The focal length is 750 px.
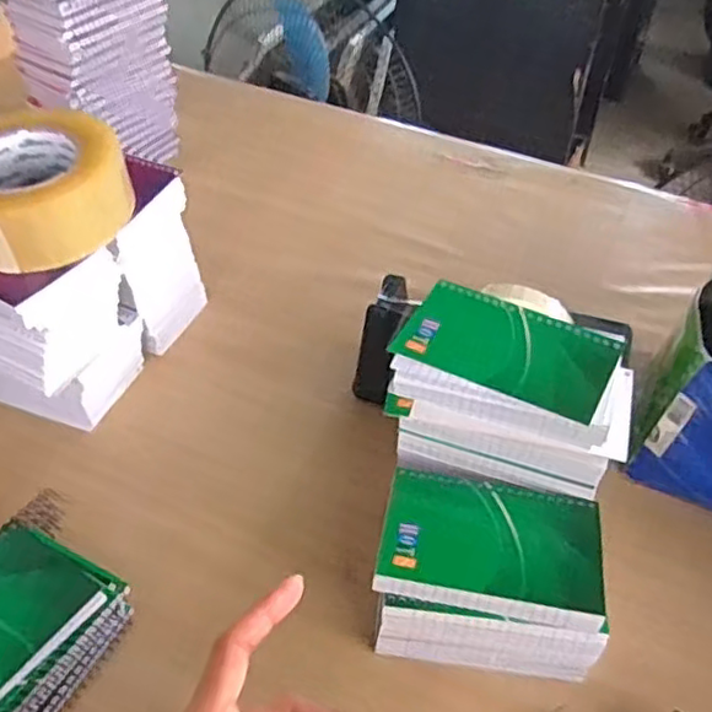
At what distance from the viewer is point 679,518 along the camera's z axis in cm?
55.3

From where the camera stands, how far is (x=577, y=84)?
226.9 cm

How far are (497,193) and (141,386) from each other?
0.476 m

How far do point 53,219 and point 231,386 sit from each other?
0.204 m

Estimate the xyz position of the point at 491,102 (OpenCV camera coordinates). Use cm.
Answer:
(44.4, -82.9, 246.1)

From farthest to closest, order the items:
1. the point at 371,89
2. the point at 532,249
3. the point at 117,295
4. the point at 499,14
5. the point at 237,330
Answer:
the point at 371,89 → the point at 499,14 → the point at 532,249 → the point at 237,330 → the point at 117,295

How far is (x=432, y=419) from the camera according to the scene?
1.600 feet

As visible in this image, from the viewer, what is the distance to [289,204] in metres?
0.916

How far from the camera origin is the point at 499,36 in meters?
2.376

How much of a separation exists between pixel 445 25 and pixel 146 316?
213.0cm

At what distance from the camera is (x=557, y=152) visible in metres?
2.437

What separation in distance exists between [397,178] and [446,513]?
0.543 metres

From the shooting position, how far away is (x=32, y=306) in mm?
520

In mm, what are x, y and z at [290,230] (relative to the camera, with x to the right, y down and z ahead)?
(-78, -149, 890)

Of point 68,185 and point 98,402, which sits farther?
point 98,402

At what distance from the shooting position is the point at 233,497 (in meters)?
0.582

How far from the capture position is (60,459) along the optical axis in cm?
61.5

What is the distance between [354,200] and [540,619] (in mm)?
596

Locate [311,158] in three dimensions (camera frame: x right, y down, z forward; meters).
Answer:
(-0.056, -0.247, 0.942)

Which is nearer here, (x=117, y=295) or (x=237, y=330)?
(x=117, y=295)

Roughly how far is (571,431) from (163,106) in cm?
66.3

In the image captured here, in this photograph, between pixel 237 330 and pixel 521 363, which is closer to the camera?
pixel 521 363

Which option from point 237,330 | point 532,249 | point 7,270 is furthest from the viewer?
point 532,249
